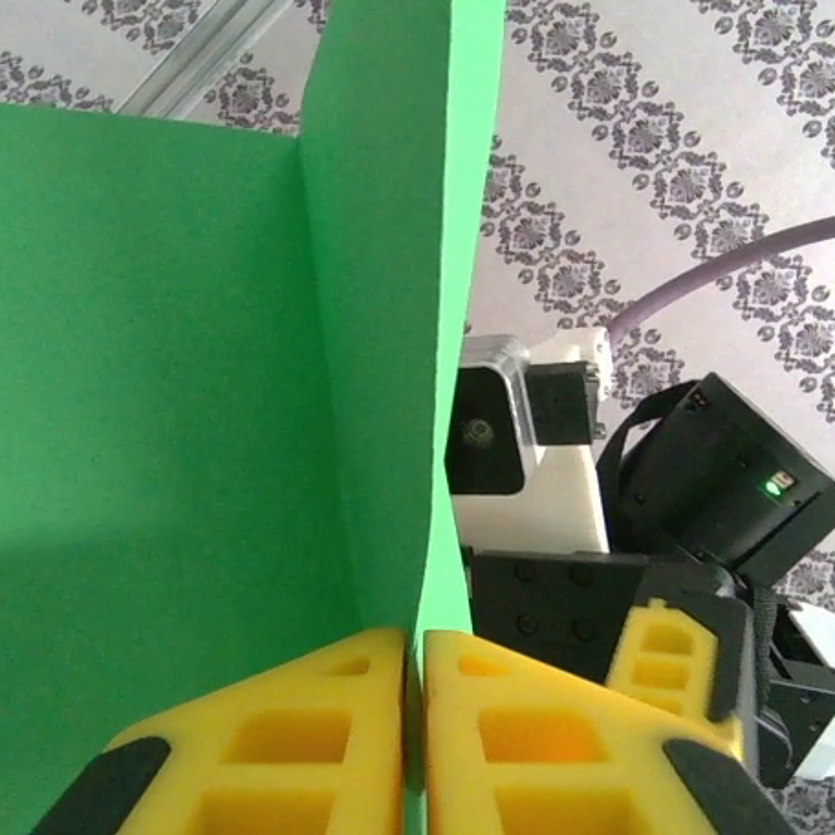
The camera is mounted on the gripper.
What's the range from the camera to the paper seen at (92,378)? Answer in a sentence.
The estimated depth of the paper seen at (92,378) from the camera is 14.0 cm.
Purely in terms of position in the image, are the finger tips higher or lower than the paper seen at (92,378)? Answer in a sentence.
The finger tips are lower in the image.
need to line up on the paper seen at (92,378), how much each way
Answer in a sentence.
Aligning the claw with the paper seen at (92,378) in the tool frame takes 6.3 cm left and 1.5 cm up.
